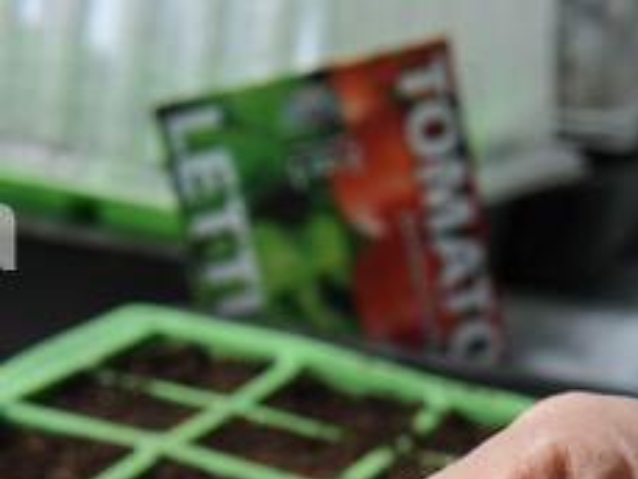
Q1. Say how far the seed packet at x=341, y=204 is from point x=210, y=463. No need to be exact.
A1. 136 millimeters

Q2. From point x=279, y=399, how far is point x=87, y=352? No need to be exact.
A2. 48 millimeters

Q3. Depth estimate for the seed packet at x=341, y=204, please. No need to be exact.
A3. 703 millimeters

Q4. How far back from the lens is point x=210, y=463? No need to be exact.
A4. 590 millimeters

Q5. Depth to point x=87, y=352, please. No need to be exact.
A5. 638 millimeters

